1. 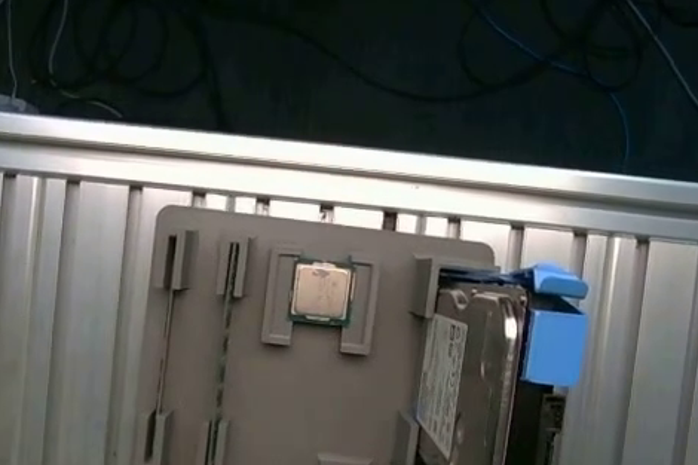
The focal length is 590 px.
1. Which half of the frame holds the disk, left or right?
right
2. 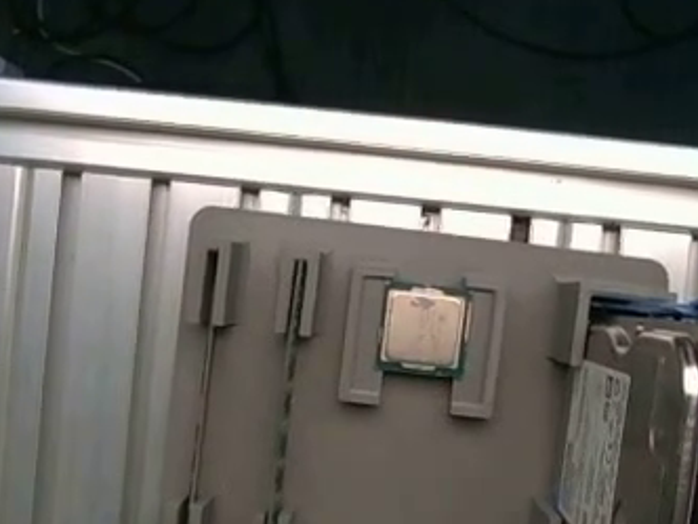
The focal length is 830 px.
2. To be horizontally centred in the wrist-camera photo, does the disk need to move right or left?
left
